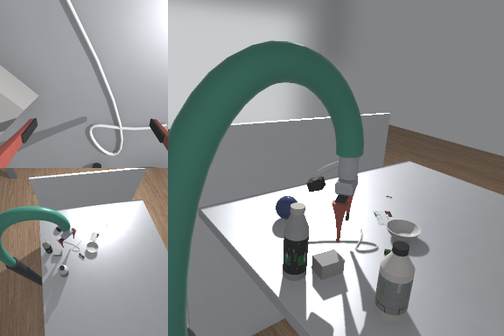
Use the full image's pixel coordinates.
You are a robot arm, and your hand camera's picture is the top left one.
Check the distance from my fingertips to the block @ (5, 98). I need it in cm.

The fingertips are 8.7 cm from the block @ (5, 98).

